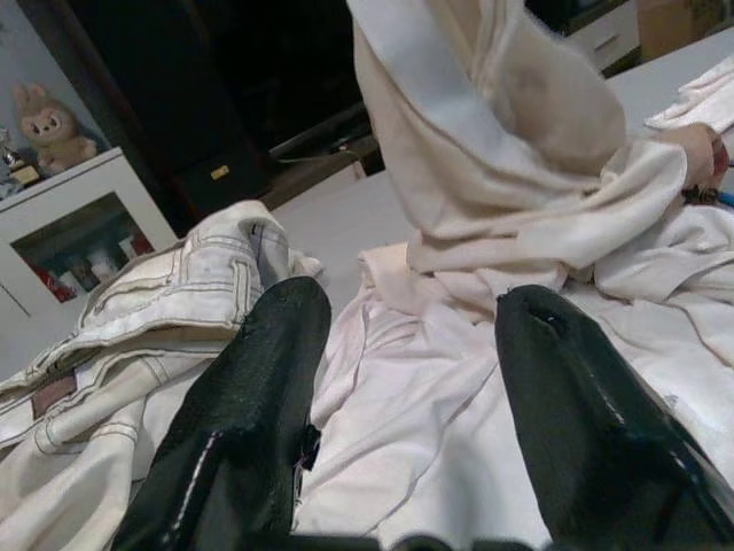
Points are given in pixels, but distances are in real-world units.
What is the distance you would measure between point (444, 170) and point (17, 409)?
0.37m

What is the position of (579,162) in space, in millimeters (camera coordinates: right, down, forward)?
(128, -69, 280)

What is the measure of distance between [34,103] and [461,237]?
57.59 inches

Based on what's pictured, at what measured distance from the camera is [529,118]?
10.67 inches

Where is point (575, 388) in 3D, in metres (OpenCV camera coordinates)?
(0.030, 0.016, 0.066)

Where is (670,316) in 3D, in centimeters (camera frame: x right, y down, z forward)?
(16.3, 2.2, 24.8)

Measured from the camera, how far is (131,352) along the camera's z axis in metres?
0.34

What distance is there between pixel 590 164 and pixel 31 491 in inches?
16.22

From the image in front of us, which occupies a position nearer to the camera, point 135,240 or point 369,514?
point 369,514

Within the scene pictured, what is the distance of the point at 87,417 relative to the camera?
1.053 feet

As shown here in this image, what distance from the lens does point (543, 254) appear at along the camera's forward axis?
10.29 inches

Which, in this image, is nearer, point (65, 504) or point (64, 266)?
point (65, 504)

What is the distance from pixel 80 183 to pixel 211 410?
1249mm

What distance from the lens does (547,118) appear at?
268mm

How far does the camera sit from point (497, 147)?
26.8cm

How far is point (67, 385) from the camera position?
0.35 metres

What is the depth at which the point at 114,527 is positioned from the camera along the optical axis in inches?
11.07

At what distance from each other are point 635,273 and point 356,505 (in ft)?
0.66

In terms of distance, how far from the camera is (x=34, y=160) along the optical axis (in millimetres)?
1294

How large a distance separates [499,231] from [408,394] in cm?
11.1

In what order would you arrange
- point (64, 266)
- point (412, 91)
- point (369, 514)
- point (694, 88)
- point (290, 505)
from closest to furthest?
1. point (290, 505)
2. point (369, 514)
3. point (412, 91)
4. point (694, 88)
5. point (64, 266)

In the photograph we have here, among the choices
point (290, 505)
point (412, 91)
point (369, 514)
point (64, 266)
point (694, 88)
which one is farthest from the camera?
point (64, 266)

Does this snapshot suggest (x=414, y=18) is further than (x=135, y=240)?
No
